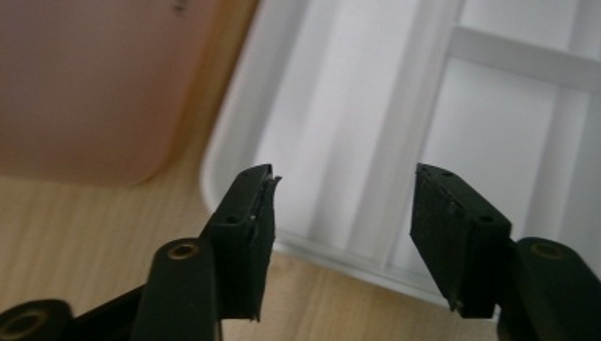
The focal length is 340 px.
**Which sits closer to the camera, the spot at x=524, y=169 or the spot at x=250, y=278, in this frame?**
The spot at x=250, y=278.

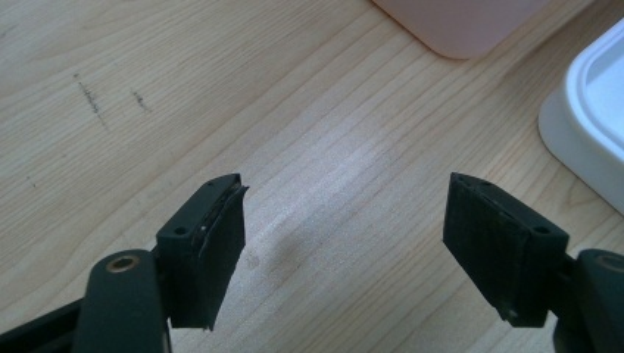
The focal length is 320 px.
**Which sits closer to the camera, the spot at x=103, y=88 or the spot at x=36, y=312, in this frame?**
The spot at x=36, y=312.

